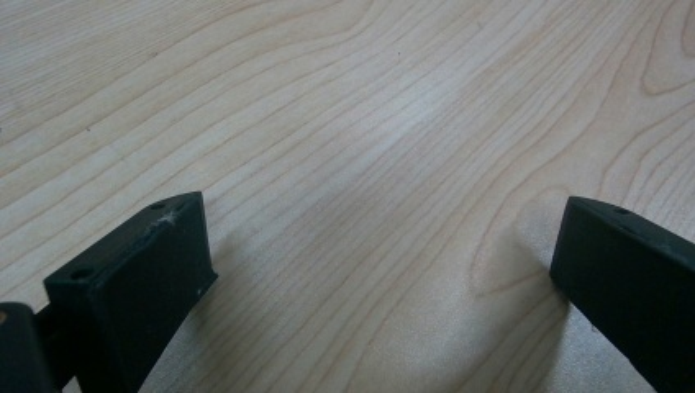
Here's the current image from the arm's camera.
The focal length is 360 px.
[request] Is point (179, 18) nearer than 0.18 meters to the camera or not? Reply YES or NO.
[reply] YES
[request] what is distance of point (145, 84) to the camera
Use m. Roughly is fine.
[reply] 0.12 meters
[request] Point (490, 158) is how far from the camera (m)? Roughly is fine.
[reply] 0.11 meters
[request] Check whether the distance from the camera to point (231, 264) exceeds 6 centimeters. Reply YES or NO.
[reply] YES
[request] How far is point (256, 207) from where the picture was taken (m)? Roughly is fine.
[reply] 0.10 meters
